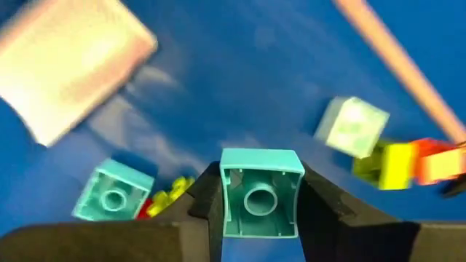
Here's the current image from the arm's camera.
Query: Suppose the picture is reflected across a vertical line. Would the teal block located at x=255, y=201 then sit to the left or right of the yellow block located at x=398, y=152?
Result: Right
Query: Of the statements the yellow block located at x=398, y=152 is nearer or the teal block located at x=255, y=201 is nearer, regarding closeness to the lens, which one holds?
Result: The teal block is nearer
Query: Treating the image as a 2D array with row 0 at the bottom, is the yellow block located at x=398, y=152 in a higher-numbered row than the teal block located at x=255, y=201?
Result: Yes
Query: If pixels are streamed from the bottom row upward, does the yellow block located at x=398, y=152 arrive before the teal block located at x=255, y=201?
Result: No
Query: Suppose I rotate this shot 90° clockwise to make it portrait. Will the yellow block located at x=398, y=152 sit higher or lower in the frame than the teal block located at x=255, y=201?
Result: Lower
